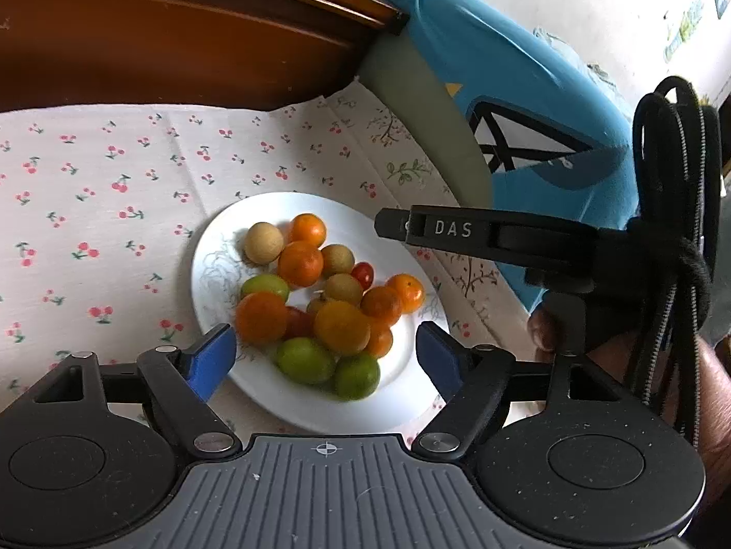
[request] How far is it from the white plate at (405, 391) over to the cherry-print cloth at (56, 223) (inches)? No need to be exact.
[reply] The direct distance between the white plate at (405, 391) and the cherry-print cloth at (56, 223) works out to 10in.
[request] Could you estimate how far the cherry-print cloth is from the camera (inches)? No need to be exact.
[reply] The camera sees the cherry-print cloth at a depth of 8in.
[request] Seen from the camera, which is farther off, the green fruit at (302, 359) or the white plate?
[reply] Measured from the camera, the farther of the green fruit at (302, 359) and the white plate is the white plate.
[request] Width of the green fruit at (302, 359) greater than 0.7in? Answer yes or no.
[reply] Yes.
